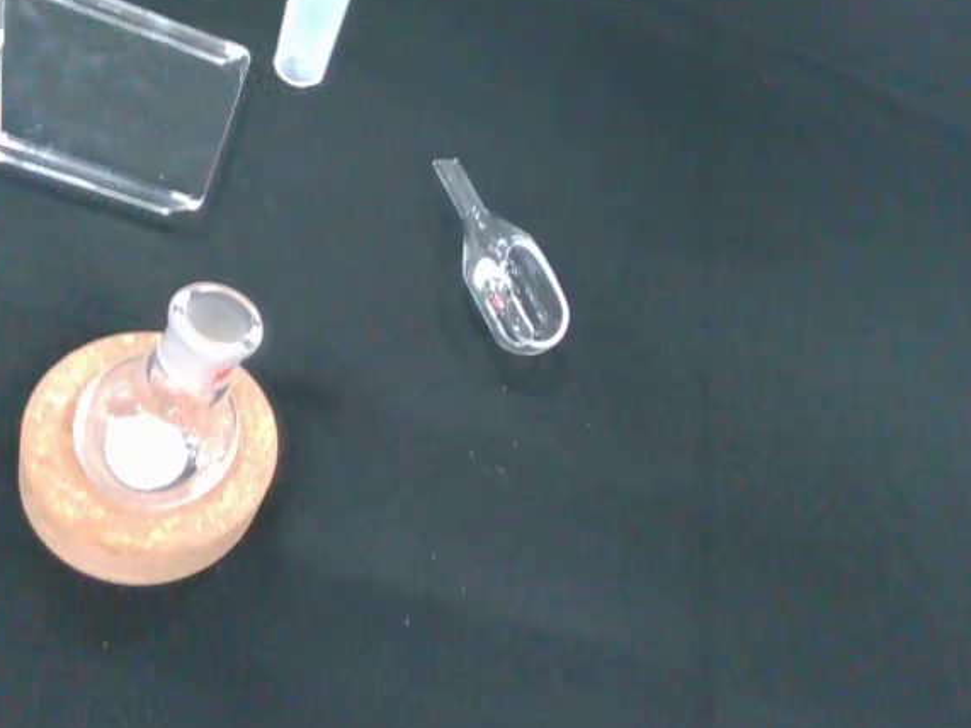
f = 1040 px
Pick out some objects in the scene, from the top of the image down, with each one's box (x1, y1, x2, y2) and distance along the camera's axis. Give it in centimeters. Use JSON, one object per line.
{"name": "clear glass scoop", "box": [434, 158, 570, 355], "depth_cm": 45.9}
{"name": "clear glass vial", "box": [73, 282, 264, 507], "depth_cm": 32.4}

